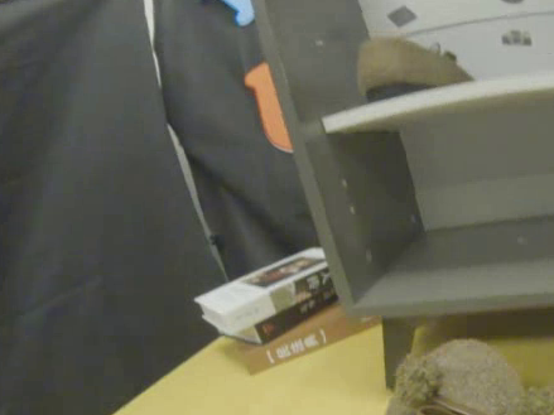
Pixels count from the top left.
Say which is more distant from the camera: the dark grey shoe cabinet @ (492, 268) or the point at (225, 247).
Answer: the point at (225, 247)
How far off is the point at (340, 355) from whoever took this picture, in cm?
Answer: 52.0 cm
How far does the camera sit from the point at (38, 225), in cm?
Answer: 85.4 cm
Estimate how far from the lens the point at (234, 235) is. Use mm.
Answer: 1067 mm
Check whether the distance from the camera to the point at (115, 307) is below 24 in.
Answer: no
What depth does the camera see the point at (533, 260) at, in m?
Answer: 0.342 m
